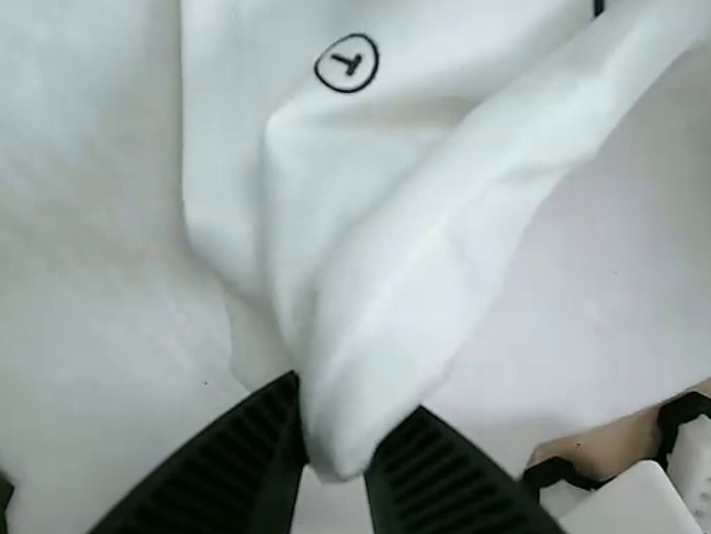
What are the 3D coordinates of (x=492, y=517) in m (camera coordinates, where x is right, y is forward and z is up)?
(0.019, 0.089, -0.036)

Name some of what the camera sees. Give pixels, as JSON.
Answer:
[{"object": "white shirt", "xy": [397, 220]}]

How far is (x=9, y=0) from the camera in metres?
0.153

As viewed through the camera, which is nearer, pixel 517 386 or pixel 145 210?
pixel 145 210

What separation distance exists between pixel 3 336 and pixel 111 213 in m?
0.054

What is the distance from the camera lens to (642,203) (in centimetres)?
18.9

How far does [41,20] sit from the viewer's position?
0.509 feet

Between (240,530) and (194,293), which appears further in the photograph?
(194,293)

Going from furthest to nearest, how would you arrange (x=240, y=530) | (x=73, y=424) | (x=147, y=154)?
(x=73, y=424)
(x=147, y=154)
(x=240, y=530)

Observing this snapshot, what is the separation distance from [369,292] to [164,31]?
8.7 centimetres

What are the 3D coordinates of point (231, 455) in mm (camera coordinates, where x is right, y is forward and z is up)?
(-20, 103, -31)

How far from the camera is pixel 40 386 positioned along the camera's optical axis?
0.202 m

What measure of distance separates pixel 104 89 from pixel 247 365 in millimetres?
87

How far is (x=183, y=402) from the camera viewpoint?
0.208 metres

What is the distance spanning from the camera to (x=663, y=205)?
0.189m

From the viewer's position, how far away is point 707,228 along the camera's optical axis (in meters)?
0.194

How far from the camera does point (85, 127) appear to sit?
16.7 cm

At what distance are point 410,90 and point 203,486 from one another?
0.090 meters
